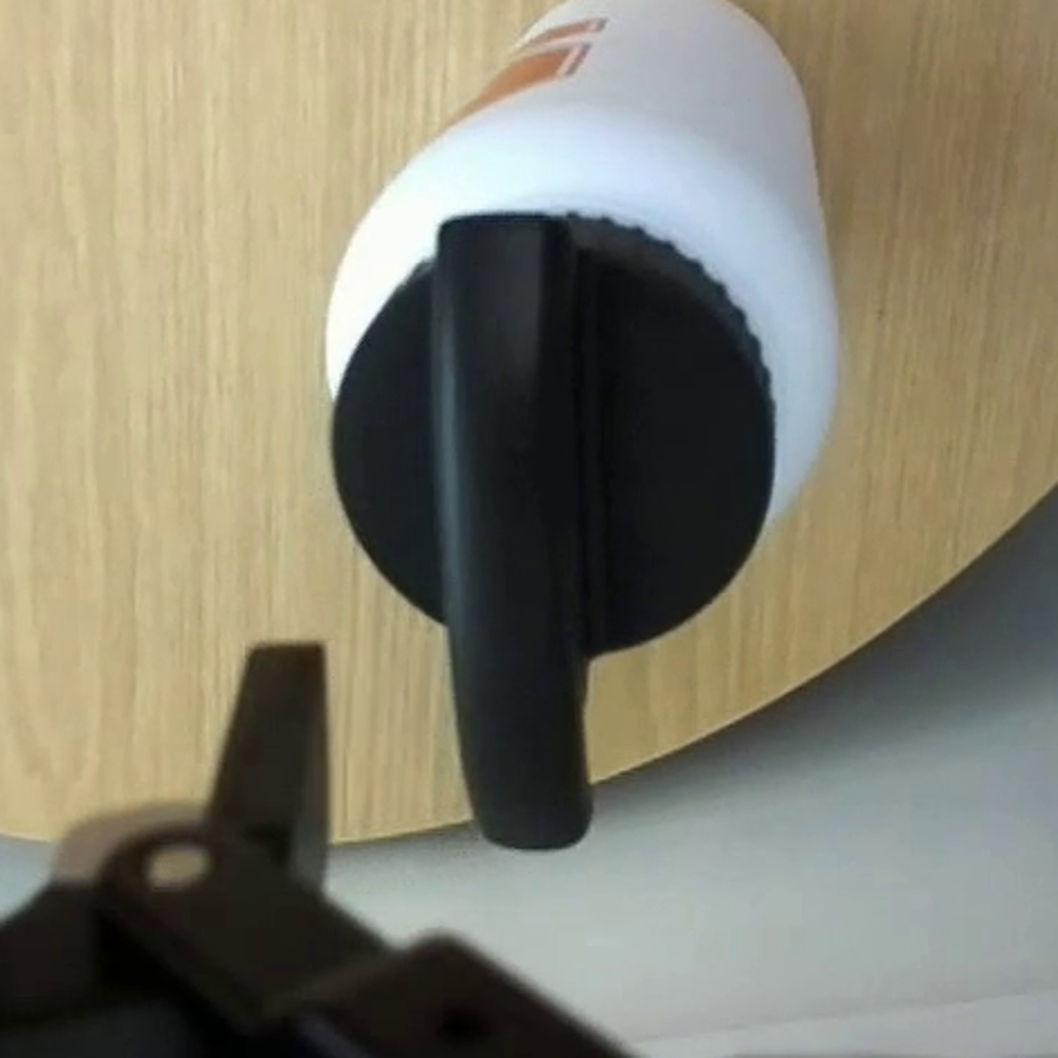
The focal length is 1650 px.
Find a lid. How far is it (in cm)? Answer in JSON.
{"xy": [558, 382], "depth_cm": 21.9}
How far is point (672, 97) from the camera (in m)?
0.293
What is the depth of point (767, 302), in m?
0.256
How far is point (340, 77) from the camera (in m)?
0.476
